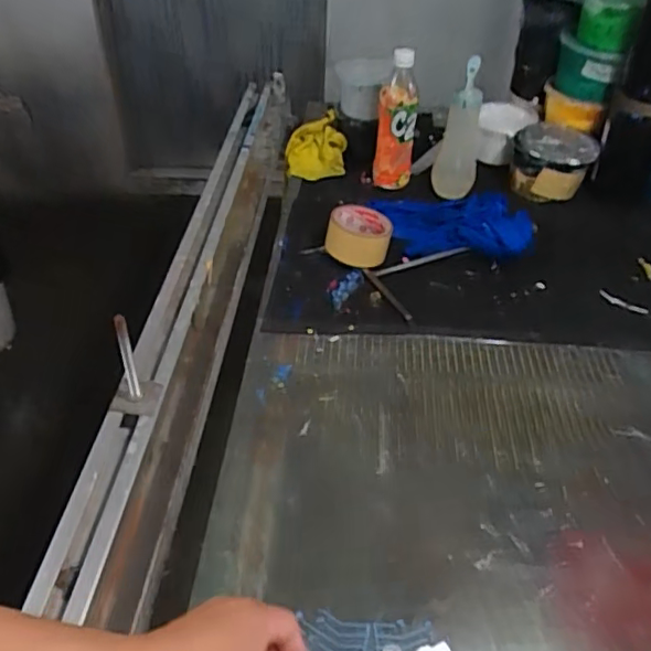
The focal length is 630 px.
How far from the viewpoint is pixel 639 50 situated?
2.819ft

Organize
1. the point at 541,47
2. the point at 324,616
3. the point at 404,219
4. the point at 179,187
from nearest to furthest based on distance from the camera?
1. the point at 324,616
2. the point at 404,219
3. the point at 541,47
4. the point at 179,187

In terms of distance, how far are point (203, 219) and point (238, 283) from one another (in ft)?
0.41

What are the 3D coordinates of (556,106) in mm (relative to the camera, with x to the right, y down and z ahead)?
(380, -360, 1044)

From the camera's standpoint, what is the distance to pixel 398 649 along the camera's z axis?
50.9 cm

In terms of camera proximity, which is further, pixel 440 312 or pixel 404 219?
pixel 404 219

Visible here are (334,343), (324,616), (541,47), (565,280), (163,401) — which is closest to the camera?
(324,616)

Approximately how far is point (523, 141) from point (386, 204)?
0.785 feet

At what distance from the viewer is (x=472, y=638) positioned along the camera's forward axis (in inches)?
20.26

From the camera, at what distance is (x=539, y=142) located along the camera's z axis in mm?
1008

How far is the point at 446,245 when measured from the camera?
0.92 metres

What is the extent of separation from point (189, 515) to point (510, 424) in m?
0.35

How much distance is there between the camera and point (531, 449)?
66.4cm

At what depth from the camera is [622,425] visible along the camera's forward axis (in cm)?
68.8

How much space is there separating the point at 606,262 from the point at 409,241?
0.941 ft

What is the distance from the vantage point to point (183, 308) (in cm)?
78.5

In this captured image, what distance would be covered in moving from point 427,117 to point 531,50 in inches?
10.01

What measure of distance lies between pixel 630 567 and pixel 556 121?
2.409ft

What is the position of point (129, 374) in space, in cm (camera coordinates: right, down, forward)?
(-19.9, 5.0, 64.5)

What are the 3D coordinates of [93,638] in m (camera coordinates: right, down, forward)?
(-0.141, 0.189, 0.384)

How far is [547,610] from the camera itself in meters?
0.54

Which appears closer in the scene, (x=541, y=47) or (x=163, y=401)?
(x=163, y=401)

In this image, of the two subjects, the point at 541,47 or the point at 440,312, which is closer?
the point at 440,312
